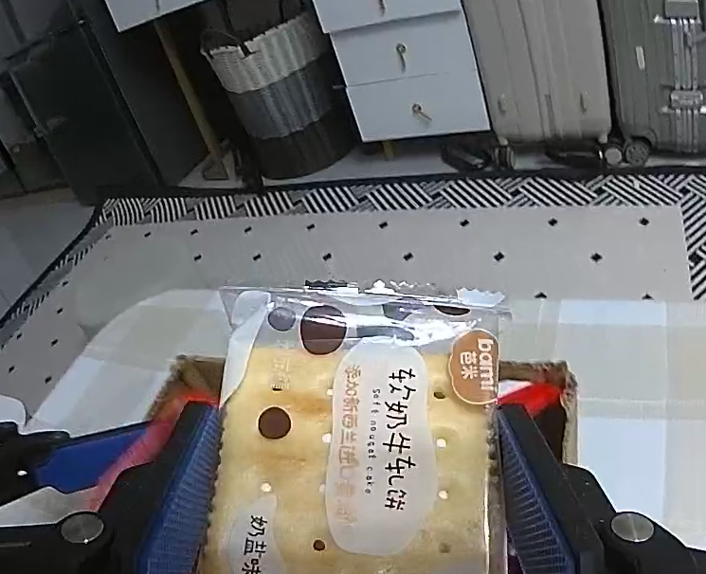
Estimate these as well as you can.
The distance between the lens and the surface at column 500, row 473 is 0.107m.
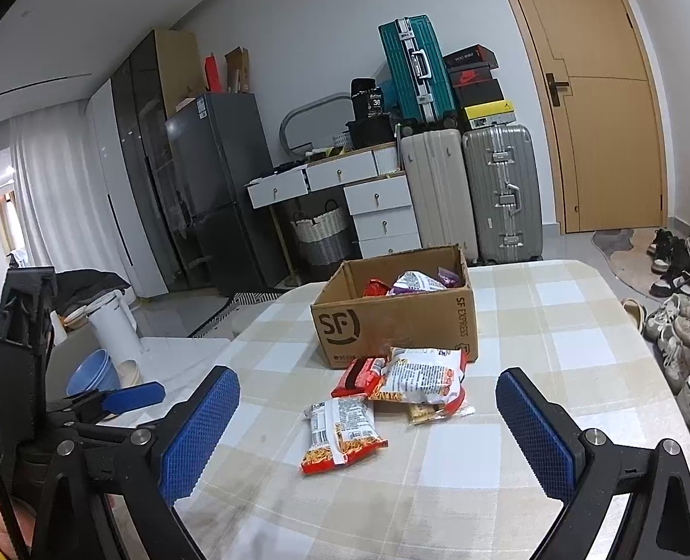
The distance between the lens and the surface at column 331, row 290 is 0.446m.
